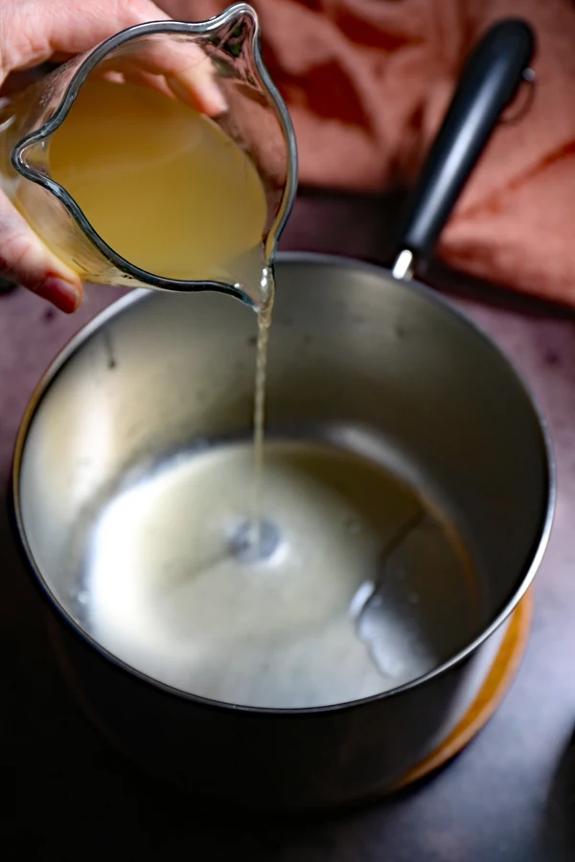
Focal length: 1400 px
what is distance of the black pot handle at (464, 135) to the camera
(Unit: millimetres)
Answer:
It's 512 millimetres away.
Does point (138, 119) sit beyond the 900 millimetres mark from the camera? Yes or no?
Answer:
no
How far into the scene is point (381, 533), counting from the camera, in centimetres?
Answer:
Close to 53.3 centimetres.
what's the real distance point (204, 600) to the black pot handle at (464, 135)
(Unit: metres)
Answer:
Roughly 0.195 metres in a straight line.
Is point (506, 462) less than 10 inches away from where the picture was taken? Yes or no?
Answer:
no
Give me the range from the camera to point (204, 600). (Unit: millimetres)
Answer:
Roughly 508 millimetres from the viewpoint.
